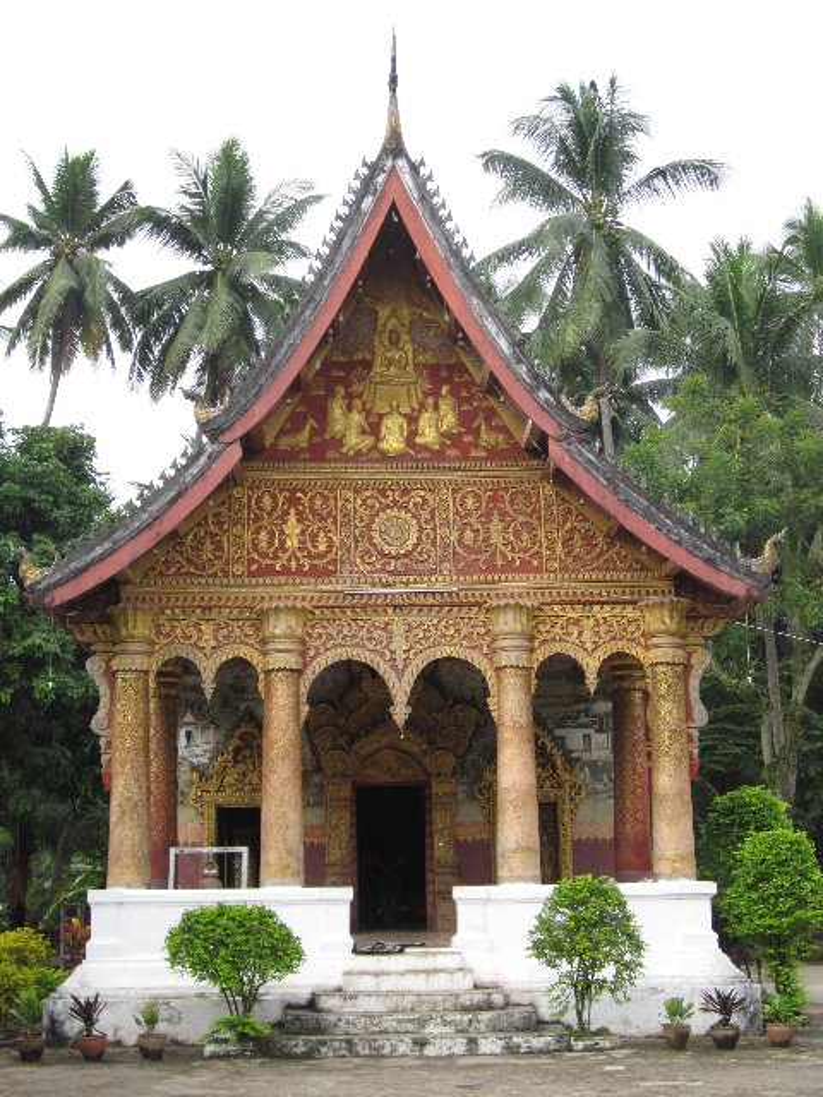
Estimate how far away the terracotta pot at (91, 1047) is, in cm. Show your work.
Endpoints: (74, 1044), (107, 1044)
Physical size ~ 27.6 cm
Size in pixels = 107 - 74 = 33 px
Focal length ~ 1510 px
Depth = focal length * physical size / size in pixels = 1510 * 27.6 / 33 = 1262.9 cm
